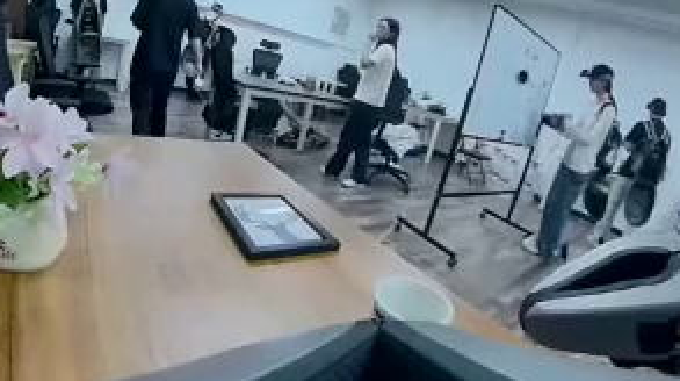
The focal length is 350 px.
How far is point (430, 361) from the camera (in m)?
0.08
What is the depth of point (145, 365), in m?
0.25
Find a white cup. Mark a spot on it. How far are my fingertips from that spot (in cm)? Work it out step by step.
Where the fingertips would meet: pixel (396, 317), depth ≈ 11.0 cm
White cup: pixel (411, 300), depth ≈ 34.0 cm
Ahead = object depth - fingertip depth = 34.0 - 11.0 = 23.0 cm
Right of the fingertips ≈ 3.2 cm
Down from the fingertips ≈ 9.3 cm
Total distance = √(ahead² + right² + down²) = √(23.0² + 3.2² + 9.3²) = 25.0 cm
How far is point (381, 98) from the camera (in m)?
3.22
